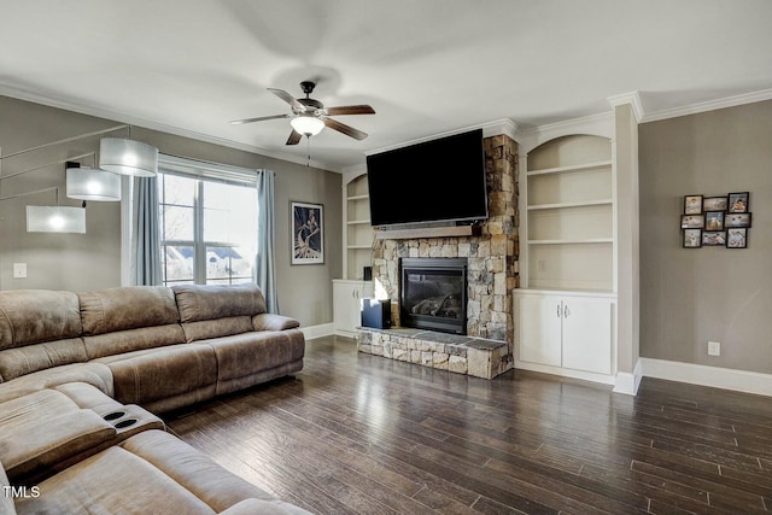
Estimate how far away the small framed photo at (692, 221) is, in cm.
377.9
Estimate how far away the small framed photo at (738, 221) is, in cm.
357.6
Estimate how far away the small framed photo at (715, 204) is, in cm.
368.4
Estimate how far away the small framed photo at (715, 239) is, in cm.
368.4
